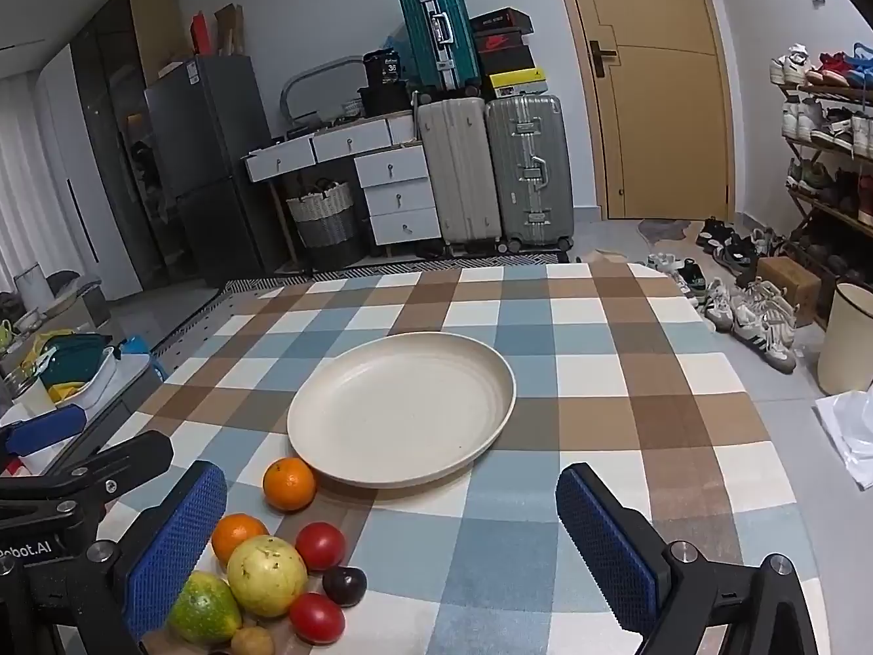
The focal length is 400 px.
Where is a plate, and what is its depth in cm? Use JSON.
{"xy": [403, 411], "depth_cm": 36.2}
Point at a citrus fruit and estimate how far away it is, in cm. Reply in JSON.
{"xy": [206, 615], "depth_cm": 18.2}
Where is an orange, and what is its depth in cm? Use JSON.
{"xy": [290, 485], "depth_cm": 28.1}
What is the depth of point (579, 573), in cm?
20.0
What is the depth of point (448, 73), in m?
1.696
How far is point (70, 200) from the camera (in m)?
2.728
